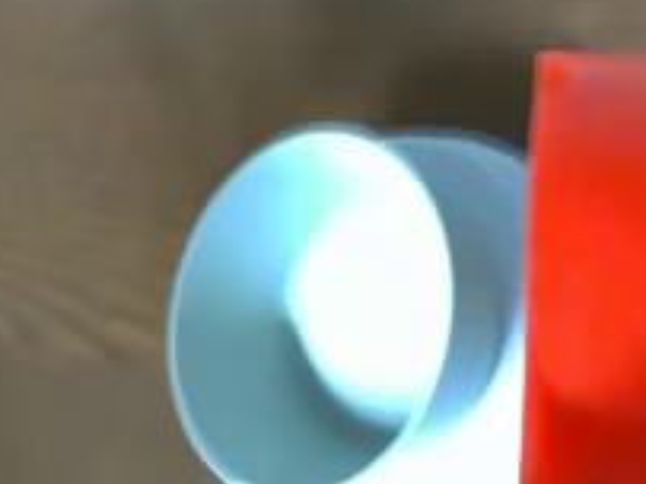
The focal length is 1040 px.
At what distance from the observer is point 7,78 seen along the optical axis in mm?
637

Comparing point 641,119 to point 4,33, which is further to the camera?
point 4,33

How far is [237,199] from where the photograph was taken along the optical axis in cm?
36.9

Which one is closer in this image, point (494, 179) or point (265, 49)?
point (494, 179)

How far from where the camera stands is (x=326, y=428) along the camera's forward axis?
1.224ft

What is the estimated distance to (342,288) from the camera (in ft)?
1.267

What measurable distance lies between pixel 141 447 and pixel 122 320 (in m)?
0.065

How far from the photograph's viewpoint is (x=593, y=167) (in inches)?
4.20

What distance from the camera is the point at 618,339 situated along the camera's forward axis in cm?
10.2

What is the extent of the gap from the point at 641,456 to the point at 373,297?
27.5cm

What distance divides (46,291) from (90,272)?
0.116ft

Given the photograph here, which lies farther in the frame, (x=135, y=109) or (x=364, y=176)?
(x=135, y=109)

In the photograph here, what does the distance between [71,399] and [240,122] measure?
166mm

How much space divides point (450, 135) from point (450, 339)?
0.140 metres

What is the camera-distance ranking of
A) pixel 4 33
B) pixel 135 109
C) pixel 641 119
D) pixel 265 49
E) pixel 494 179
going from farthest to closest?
pixel 4 33
pixel 135 109
pixel 265 49
pixel 494 179
pixel 641 119

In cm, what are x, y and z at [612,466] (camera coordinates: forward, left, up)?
(10.2, -3.0, -2.3)

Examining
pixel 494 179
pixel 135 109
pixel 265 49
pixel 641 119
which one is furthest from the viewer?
pixel 135 109

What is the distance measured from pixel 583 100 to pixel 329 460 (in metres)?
0.264

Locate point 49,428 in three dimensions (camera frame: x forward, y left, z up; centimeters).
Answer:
(55.1, 13.4, -9.4)

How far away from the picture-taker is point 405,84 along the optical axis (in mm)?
436

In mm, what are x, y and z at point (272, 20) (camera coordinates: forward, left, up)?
(498, 22, 104)

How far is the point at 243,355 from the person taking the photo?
0.384 metres

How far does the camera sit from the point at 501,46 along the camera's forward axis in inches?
16.00
